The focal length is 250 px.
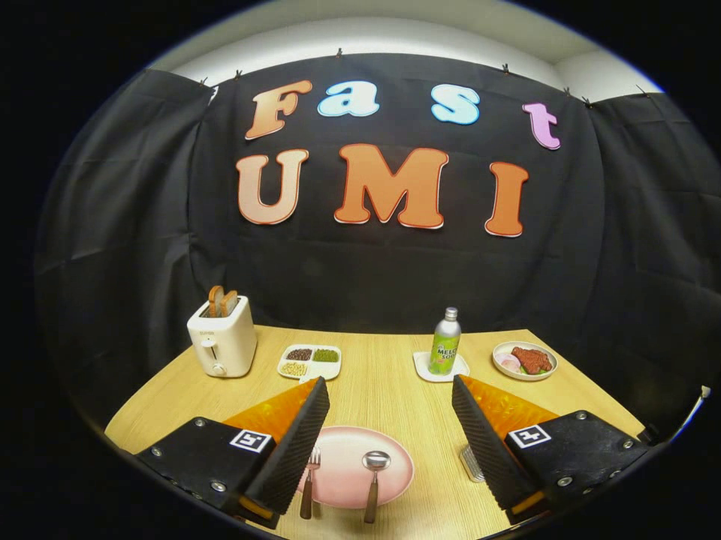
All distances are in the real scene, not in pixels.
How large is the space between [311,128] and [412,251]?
0.619 metres

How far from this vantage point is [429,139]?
685 millimetres

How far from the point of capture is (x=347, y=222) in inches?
30.97

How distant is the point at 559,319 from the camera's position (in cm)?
74.3

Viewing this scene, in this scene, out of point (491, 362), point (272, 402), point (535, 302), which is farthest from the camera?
point (535, 302)

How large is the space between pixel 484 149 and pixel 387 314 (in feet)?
2.473

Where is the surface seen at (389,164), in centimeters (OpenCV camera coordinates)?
(8.4, -39.2, 72.5)

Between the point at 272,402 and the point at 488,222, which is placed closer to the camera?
the point at 272,402

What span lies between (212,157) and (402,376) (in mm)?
1129

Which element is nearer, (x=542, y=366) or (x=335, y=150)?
(x=542, y=366)

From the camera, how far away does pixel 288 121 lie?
0.720 metres

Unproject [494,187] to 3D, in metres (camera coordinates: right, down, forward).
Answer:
(0.441, -0.327, 0.698)

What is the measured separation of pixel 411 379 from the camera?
50.9 cm

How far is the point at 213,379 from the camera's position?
1.494 feet

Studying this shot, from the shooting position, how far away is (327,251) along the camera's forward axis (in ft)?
2.698

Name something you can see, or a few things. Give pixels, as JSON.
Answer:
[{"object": "pink plate", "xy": [345, 480]}, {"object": "wire cutlery holder", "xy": [471, 463]}]

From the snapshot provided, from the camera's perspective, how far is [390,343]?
69.6cm

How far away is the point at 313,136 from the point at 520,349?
1.016 m
